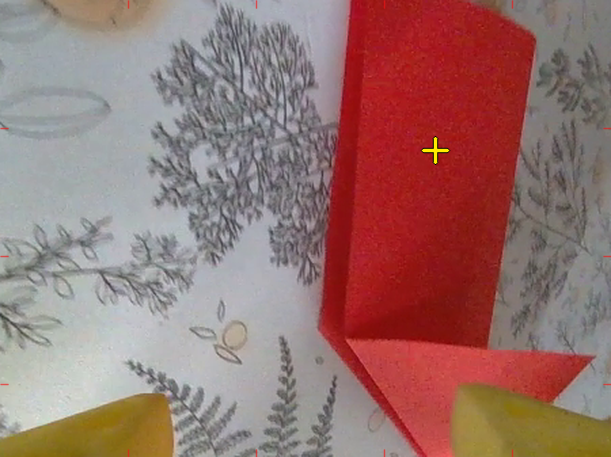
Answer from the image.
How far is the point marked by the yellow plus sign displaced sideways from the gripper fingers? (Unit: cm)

4 centimeters right

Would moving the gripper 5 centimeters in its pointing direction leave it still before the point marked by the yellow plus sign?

yes

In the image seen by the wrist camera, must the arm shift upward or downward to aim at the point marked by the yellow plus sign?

up

